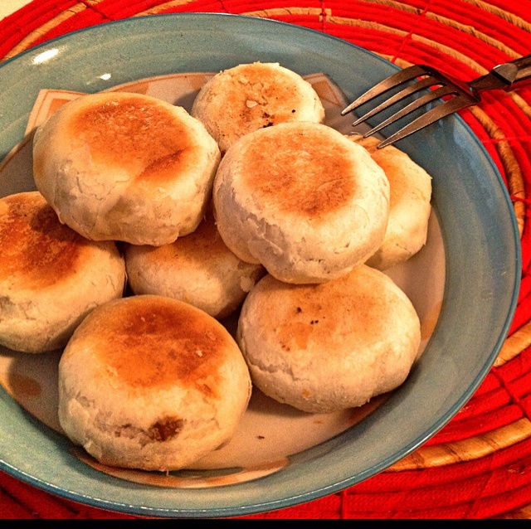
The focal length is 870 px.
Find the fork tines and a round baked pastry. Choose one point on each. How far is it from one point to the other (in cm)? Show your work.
Fork tines: pixel (412, 88), depth: about 40.5 cm
Round baked pastry: pixel (152, 385), depth: about 30.5 cm
Difference in the image plane: about 16.6 cm
Depth difference = 40.5 - 30.5 = 10.0 cm
Straight-line distance = sqrt(difference in the image plane^2 + depth difference^2) = sqrt(16.6^2 + 10.0^2) = 19.4 cm
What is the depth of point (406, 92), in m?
0.404
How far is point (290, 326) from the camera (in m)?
0.331
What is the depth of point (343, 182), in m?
0.330
